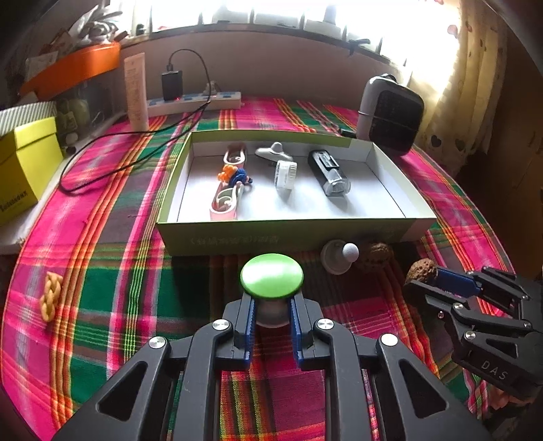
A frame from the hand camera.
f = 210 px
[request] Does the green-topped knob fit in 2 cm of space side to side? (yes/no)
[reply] no
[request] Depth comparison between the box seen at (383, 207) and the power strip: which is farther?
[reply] the power strip
